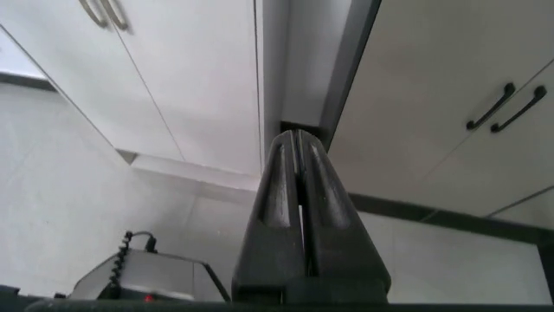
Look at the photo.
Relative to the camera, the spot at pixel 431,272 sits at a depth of 1.019 metres.
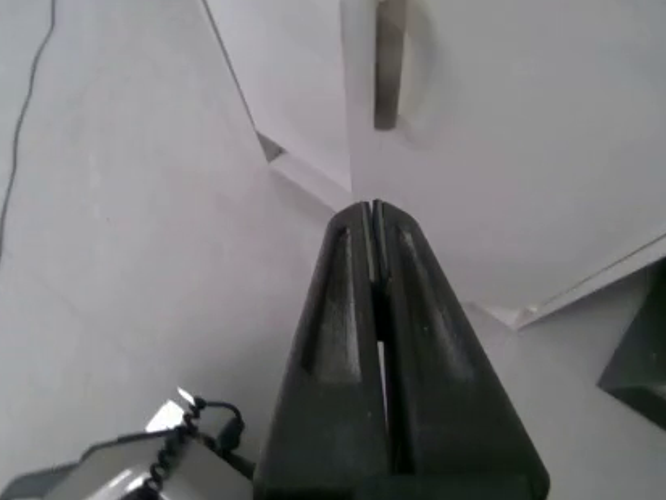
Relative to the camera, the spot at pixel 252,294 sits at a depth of 1.008 metres.
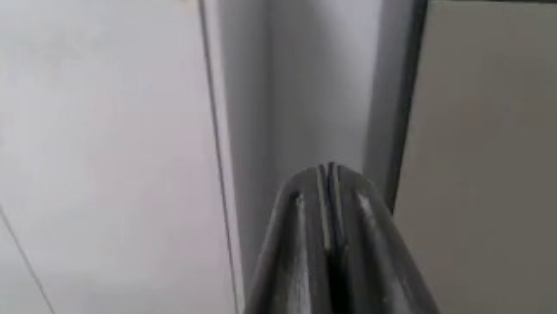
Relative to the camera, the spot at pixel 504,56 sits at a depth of 0.526 metres.
